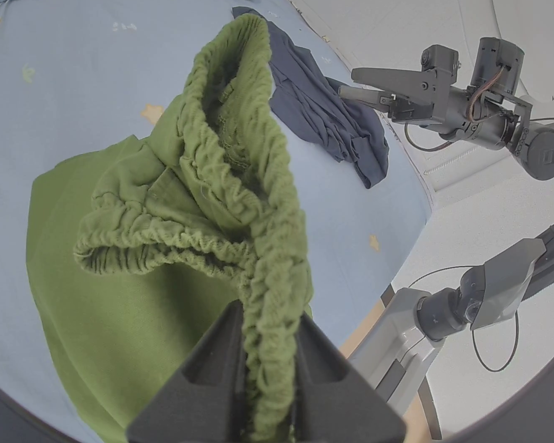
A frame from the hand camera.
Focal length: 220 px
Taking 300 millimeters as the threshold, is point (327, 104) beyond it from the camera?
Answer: Yes
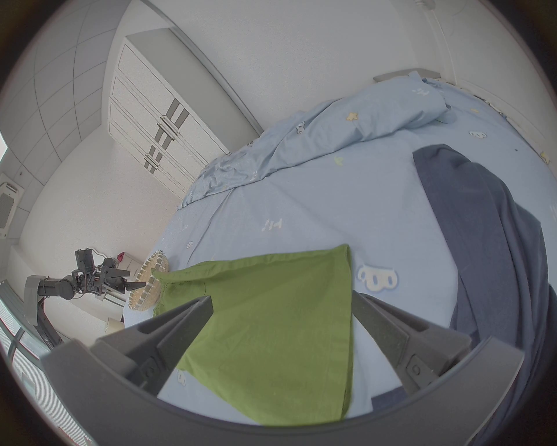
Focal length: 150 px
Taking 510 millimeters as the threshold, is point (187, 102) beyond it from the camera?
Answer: Yes
